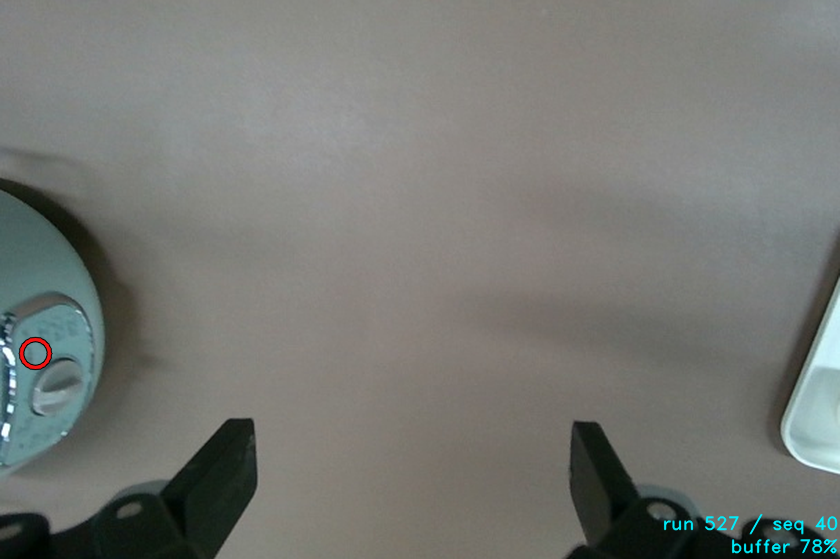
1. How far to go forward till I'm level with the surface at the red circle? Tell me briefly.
About 19.1 centimeters.
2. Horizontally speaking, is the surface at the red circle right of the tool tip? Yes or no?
no
